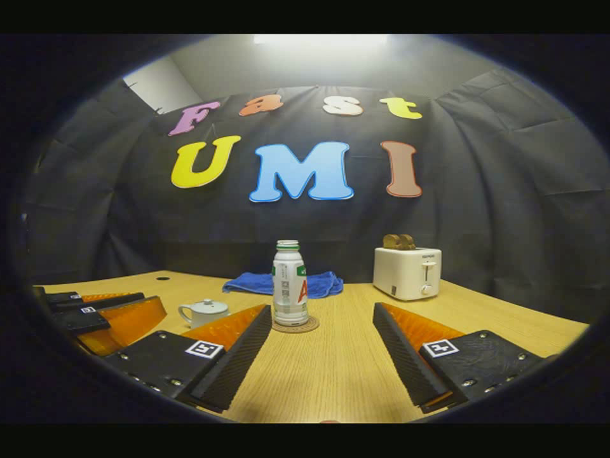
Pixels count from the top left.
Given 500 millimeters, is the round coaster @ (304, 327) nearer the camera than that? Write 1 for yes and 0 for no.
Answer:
1
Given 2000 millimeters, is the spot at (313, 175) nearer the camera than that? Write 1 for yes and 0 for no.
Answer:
1
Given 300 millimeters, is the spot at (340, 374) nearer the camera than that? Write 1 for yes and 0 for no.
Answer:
1
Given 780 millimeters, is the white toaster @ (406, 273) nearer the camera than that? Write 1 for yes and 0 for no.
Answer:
1
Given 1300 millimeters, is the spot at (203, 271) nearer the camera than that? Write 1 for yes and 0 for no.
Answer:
1
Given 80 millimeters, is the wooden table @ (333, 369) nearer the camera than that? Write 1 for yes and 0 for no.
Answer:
0
